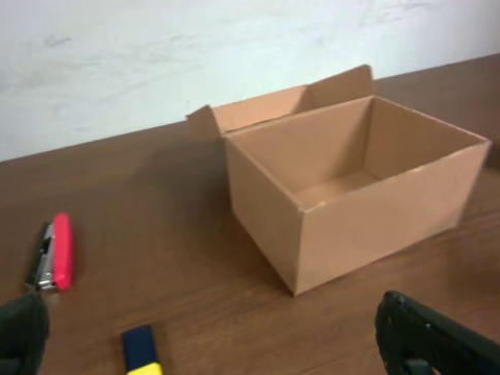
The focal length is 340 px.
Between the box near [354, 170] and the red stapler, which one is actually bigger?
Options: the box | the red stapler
the box
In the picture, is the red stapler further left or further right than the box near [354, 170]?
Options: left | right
left
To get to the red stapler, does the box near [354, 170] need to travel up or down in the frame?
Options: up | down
down
